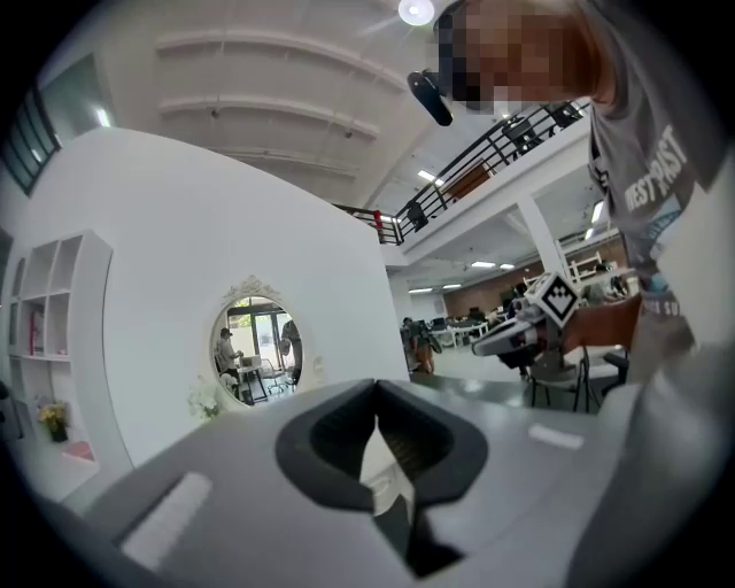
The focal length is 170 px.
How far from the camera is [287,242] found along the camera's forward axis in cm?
98.4

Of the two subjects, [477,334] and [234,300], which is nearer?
[234,300]

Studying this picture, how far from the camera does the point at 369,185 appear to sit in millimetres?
4992

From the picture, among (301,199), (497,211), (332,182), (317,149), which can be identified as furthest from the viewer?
(332,182)

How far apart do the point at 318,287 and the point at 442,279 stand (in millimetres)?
5739

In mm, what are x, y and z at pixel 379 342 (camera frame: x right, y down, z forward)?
(61, 329, 1144)

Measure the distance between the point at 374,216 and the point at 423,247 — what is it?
4.353 feet

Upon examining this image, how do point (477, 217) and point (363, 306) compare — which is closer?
point (363, 306)

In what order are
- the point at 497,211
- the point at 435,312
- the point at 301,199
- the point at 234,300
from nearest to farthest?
1. the point at 234,300
2. the point at 301,199
3. the point at 497,211
4. the point at 435,312

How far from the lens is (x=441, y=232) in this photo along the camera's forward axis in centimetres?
315.0

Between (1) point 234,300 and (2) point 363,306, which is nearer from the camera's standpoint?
(1) point 234,300

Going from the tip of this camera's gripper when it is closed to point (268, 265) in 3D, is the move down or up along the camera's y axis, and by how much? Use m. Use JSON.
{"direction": "up", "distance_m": 0.212}

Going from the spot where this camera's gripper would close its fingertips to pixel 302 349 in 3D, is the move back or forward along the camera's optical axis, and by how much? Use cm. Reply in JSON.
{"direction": "forward", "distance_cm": 76.8}

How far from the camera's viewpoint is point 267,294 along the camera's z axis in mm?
826

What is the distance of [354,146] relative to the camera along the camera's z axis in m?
4.143

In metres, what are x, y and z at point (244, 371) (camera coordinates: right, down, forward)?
(-0.631, 0.387, 0.712)

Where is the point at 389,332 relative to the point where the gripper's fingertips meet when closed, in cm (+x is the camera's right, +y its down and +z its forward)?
(13.1, 22.1, 110.7)

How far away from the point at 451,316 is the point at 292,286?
683.5 cm

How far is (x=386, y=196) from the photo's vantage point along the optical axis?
5718mm

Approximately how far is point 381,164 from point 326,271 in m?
4.929

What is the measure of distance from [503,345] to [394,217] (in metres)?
4.447

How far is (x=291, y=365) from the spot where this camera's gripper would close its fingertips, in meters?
0.900

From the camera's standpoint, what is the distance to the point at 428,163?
4.629 meters

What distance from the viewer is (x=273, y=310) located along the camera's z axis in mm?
862

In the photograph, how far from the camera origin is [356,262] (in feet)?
4.026

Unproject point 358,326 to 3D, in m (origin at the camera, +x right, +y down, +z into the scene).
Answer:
(-0.074, 0.208, 1.092)

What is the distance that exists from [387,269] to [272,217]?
124.55 inches
